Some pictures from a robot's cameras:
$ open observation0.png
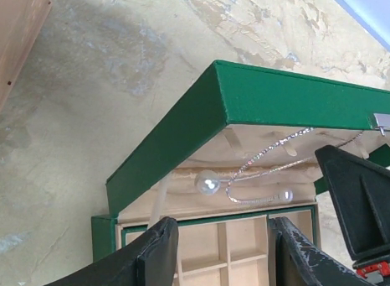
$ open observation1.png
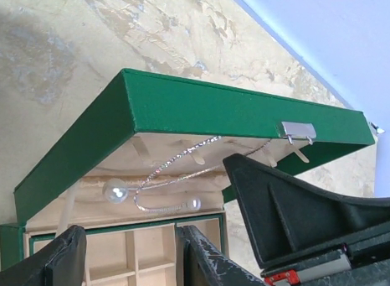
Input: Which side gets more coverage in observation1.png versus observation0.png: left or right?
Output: right
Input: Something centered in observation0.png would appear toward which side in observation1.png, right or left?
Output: left
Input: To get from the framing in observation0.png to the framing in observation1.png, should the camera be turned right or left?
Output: right
